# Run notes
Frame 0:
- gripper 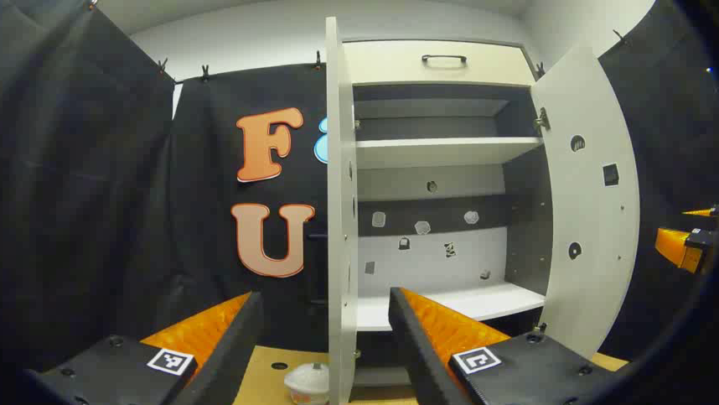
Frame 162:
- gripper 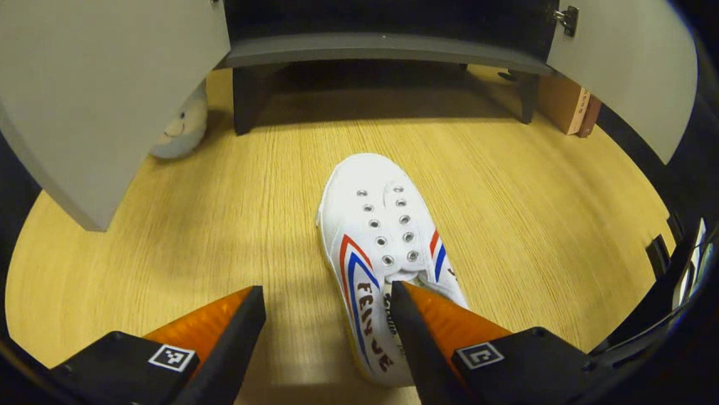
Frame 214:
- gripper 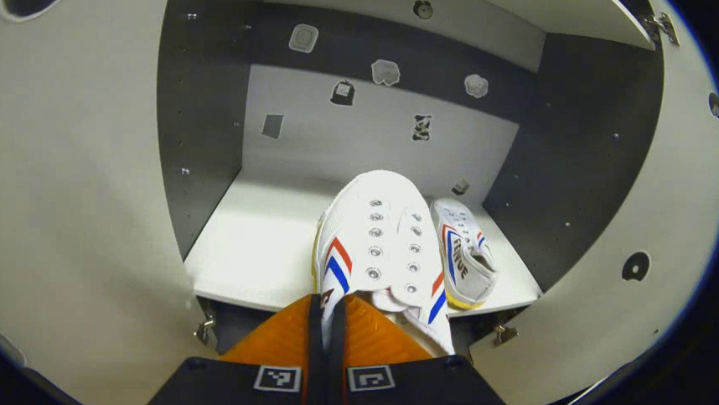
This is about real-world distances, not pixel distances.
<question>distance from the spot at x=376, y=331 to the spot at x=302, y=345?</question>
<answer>0.031 metres</answer>
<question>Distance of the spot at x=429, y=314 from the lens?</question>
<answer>0.133 metres</answer>
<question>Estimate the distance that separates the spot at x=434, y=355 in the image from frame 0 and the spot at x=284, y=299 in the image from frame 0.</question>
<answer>0.983 metres</answer>
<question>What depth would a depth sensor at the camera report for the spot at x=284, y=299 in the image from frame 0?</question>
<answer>0.948 metres</answer>
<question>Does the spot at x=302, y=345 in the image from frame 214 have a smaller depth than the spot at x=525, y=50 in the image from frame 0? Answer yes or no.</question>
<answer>yes</answer>
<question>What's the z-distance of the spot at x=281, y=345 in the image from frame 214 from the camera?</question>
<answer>0.089 metres</answer>
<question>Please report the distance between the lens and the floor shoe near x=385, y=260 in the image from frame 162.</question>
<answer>0.185 metres</answer>
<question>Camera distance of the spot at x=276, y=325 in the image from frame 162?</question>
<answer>0.190 metres</answer>
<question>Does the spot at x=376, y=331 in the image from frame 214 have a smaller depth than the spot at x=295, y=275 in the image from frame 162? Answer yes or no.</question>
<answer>yes</answer>
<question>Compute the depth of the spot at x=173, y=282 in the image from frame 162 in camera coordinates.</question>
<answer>0.191 metres</answer>
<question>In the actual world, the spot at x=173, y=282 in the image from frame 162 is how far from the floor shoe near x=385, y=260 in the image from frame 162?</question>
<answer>0.187 metres</answer>
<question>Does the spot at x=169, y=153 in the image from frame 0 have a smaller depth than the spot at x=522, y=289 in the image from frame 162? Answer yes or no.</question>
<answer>no</answer>
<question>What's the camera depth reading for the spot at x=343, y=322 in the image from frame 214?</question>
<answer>0.109 metres</answer>
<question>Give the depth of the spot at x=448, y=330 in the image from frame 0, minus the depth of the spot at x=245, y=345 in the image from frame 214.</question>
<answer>0.023 metres</answer>
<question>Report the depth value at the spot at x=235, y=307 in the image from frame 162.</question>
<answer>0.122 metres</answer>
